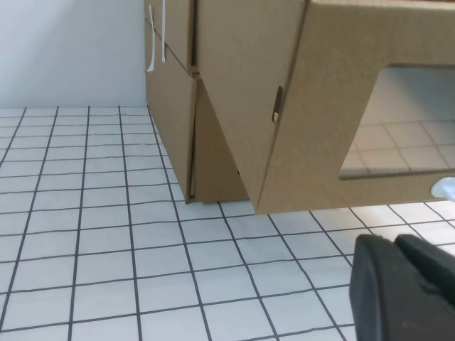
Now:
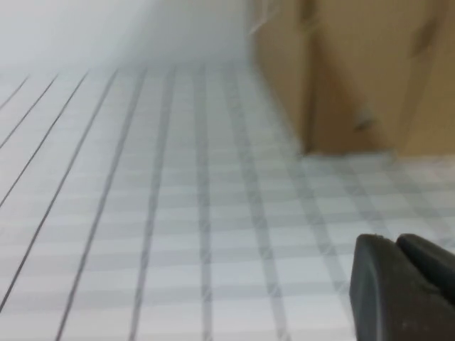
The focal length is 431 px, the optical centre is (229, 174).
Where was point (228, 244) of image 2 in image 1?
[99, 306]
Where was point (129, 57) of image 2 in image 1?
[3, 101]
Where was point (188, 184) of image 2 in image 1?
[59, 241]
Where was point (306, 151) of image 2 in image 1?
[189, 200]
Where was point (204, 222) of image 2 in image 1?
[73, 283]
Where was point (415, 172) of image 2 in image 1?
[286, 221]
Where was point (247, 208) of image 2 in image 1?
[123, 265]
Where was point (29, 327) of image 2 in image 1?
out of view
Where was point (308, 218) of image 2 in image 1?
[185, 272]
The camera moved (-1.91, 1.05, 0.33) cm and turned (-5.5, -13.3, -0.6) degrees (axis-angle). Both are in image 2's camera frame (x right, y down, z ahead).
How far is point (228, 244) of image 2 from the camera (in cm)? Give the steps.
In image 1: (99, 306)
Lens distortion: small
Without the rotation = (99, 306) rotated by (5.5, 13.3, 0.6) degrees = (204, 257)
Disparity in x = 204 − 228 = -24 px
Pixels from centre = 204 − 229 = -25 px
Depth = (focal length × move right − pixels from centre × move ahead) ÷ disparity = (431 × (-1.91) − (-25) × 0.33) ÷ (-24) = (-823.21 − (-8.25)) ÷ (-24) = -814.96 ÷ (-24) = 34.0 cm
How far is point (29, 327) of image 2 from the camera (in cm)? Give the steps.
In image 1: out of view, so can't triangulate
Estimated depth ≈ 28.8 cm
